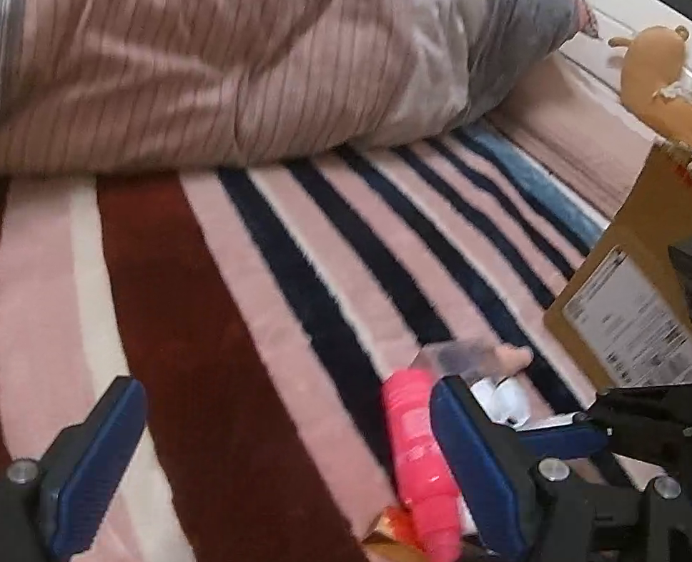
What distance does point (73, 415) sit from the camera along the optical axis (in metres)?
0.184

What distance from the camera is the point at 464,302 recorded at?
0.333 m

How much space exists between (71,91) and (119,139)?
0.183 ft

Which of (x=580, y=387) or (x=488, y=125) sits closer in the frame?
(x=580, y=387)

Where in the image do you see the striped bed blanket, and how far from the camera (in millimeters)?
(162, 295), 255 millimeters

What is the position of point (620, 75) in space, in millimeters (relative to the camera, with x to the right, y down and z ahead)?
(662, -462, 797)

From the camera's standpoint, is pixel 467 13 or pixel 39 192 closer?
pixel 39 192

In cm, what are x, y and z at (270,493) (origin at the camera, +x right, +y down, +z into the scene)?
(-3.4, 10.4, 19.4)

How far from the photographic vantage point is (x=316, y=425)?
0.229 m

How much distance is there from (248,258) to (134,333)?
101 millimetres

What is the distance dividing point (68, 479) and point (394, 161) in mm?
449

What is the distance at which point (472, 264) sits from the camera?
1.207ft

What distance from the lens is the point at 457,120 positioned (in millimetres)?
523

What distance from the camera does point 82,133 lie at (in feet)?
0.893

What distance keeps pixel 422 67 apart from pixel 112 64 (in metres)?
0.291

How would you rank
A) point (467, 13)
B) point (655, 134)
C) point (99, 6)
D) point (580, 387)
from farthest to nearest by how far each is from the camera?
point (655, 134) → point (467, 13) → point (580, 387) → point (99, 6)

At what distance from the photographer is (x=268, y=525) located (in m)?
0.182

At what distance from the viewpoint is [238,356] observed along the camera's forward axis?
243mm
